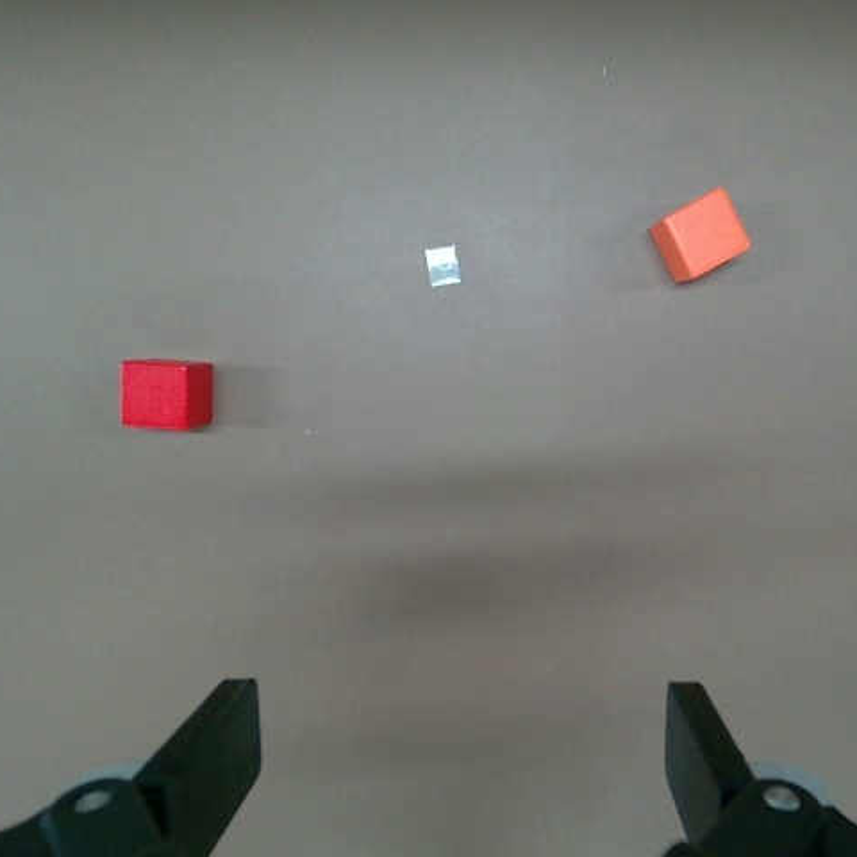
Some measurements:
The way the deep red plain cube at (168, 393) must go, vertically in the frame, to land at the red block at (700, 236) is up.
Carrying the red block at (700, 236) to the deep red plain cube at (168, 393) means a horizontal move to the left in the frame.
